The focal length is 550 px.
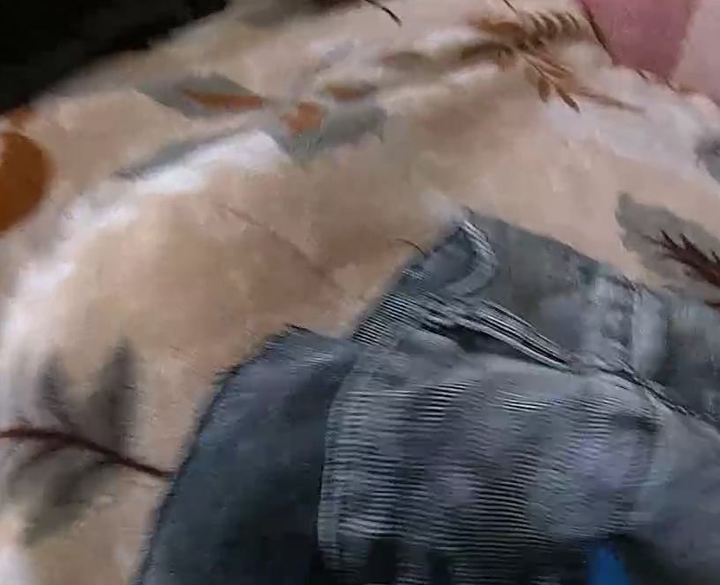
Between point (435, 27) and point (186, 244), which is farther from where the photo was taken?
point (435, 27)

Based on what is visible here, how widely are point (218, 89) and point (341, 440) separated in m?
0.224

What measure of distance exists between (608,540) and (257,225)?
0.426ft

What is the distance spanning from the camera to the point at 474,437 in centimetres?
9.3

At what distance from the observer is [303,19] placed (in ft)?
1.078

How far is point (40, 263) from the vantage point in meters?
0.173

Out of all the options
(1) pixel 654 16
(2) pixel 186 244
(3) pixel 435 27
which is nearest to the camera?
(2) pixel 186 244

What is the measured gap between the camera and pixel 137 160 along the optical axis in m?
0.220

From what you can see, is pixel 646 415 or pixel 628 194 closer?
pixel 646 415

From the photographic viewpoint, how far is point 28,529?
0.112m

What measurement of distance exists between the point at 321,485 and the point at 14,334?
0.123m

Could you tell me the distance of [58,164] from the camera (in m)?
0.210

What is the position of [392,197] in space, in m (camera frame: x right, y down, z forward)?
(0.011, -0.035, 0.200)

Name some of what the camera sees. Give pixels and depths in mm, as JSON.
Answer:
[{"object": "jeans", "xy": [541, 468], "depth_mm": 92}]

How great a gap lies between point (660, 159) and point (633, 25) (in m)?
0.210

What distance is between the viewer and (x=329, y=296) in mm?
172

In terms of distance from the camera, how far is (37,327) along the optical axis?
0.146 meters

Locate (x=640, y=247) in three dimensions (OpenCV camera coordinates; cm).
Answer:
(11.7, -2.3, 20.9)
